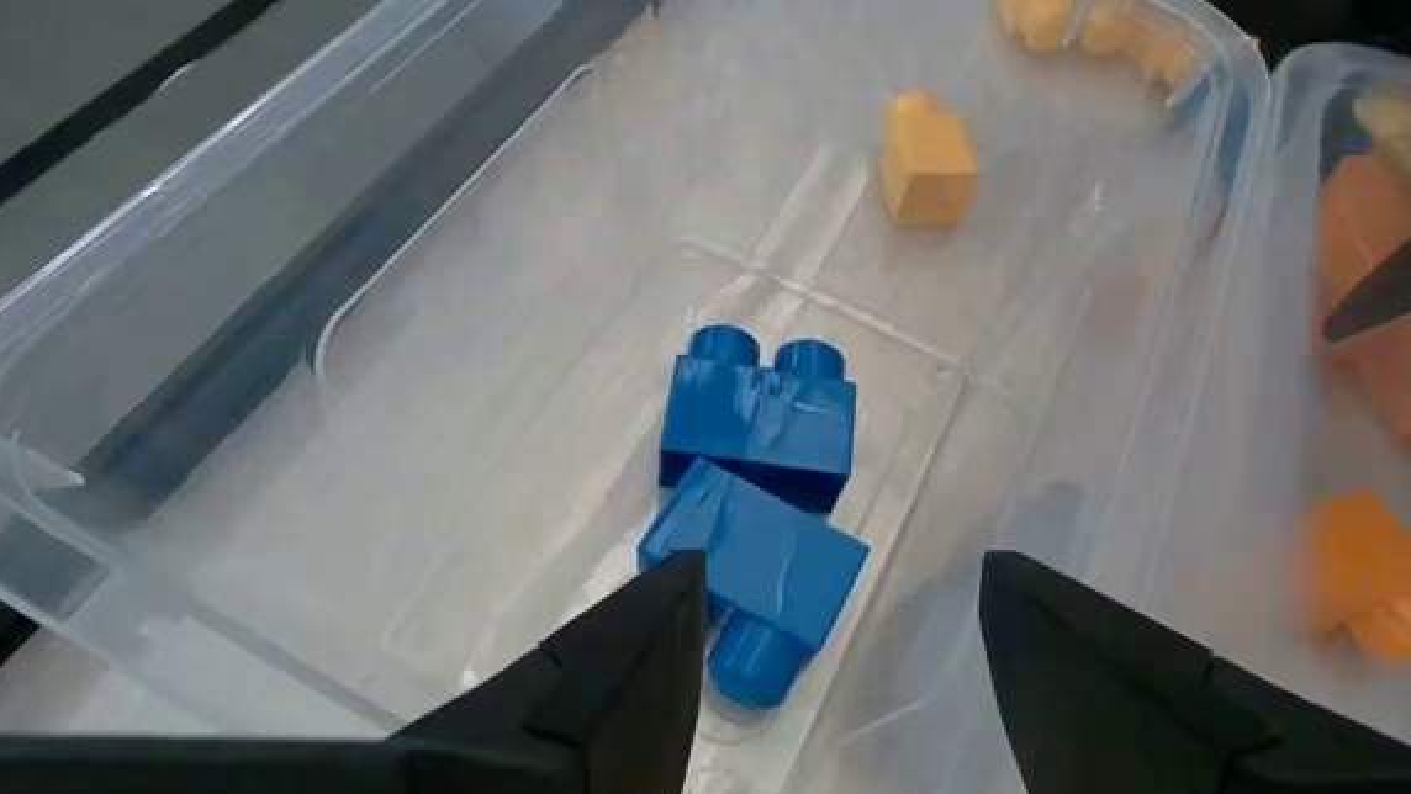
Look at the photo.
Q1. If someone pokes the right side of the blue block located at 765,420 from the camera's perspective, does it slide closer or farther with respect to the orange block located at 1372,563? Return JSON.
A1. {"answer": "farther"}

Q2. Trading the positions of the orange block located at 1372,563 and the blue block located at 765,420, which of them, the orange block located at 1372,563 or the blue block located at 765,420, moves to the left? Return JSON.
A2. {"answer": "the orange block"}

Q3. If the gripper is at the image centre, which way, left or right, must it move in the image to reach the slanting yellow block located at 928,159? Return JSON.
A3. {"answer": "right"}

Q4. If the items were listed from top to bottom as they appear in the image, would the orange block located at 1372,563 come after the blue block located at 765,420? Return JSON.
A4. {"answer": "yes"}

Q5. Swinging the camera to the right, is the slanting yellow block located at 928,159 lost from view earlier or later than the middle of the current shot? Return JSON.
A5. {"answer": "later"}

